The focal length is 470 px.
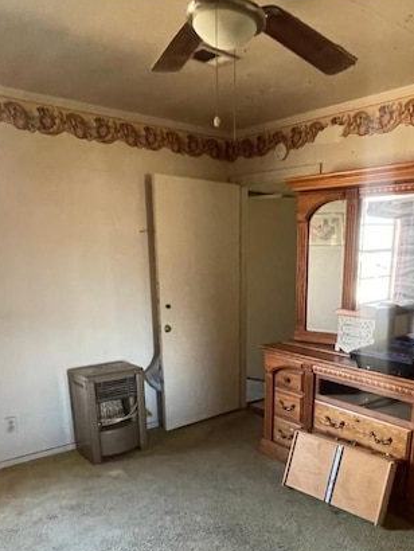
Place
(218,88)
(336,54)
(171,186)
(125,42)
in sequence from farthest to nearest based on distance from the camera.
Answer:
(171,186) > (218,88) > (125,42) > (336,54)

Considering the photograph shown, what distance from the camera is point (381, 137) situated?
10.3ft

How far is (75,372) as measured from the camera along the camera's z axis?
3322 millimetres

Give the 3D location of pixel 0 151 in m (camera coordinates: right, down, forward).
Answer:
(-1.24, -0.69, 3.27)

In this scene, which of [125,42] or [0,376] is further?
[0,376]

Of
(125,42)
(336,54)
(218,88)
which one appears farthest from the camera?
(218,88)

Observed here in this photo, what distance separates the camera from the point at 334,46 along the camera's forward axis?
1.88 metres

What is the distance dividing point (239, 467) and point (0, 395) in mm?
1685

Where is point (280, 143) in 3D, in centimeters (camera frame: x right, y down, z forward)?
(58, -94, 386)

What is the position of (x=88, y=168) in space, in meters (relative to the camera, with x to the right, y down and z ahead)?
(-0.79, -0.67, 3.58)

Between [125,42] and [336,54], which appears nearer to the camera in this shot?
[336,54]

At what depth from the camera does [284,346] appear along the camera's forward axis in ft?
10.3

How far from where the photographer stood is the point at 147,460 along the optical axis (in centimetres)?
314

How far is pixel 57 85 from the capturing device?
10.4 ft

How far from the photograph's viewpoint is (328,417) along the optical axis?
2.73m

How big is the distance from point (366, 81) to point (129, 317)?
223 centimetres

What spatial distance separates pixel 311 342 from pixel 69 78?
6.88ft

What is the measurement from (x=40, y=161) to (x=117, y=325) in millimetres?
1188

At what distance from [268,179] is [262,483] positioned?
2.38 meters

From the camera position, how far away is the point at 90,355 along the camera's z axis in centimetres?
357

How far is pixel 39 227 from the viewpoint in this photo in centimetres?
338

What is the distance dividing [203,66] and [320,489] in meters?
2.38

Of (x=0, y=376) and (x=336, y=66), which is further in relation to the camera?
(x=0, y=376)
